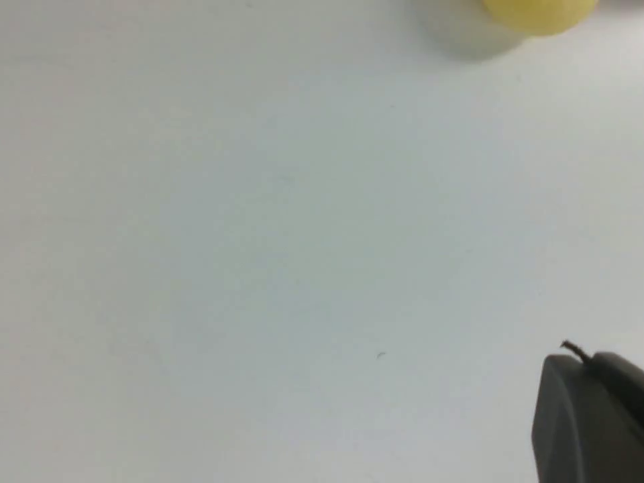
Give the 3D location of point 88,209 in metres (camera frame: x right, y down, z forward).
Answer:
(-0.083, -0.011, 0.220)

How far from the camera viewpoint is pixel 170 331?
230mm

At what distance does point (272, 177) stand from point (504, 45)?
115 millimetres

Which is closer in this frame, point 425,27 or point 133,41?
point 133,41

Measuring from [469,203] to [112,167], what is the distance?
142mm

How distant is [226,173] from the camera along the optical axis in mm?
231

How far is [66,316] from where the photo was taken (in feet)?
0.724

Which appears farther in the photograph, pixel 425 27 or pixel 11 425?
pixel 425 27

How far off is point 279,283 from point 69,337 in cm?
7.8

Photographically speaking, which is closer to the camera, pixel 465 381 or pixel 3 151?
pixel 3 151

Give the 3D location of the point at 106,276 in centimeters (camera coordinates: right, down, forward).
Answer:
(-7.8, 1.3, 22.3)

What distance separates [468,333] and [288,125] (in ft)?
0.381

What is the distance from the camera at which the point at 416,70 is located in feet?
0.809

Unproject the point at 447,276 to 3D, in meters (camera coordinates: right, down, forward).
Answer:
(0.053, 0.015, 0.254)

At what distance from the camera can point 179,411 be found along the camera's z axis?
233mm

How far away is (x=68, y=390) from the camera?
0.223 m

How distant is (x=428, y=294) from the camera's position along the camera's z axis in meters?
0.253

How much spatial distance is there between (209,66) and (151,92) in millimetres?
23

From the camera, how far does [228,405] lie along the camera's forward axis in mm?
237

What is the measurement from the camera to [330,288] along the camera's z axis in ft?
0.796

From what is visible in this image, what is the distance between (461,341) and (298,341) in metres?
0.071
